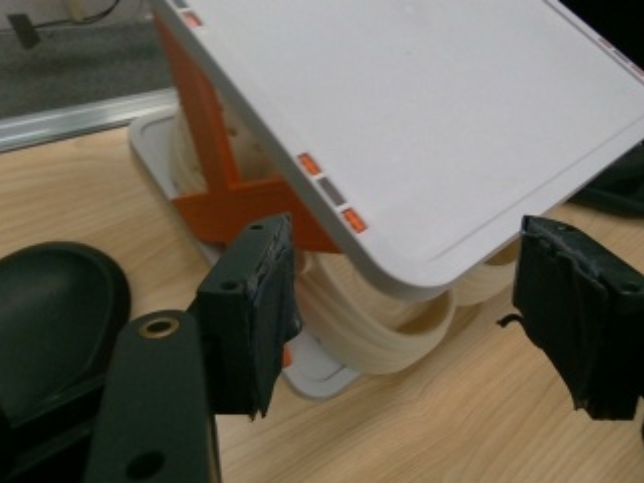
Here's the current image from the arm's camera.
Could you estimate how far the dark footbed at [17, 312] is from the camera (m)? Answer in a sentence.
The estimated depth of the dark footbed at [17, 312] from the camera is 0.252m.
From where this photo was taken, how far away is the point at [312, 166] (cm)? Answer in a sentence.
The camera is separated from the point at [312, 166] by 15.6cm.
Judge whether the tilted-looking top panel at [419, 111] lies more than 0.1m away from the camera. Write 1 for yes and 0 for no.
1
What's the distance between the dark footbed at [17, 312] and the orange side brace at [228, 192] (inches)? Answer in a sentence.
The direct distance between the dark footbed at [17, 312] and the orange side brace at [228, 192] works out to 5.4in.
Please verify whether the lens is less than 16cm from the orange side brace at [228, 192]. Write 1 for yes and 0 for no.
0
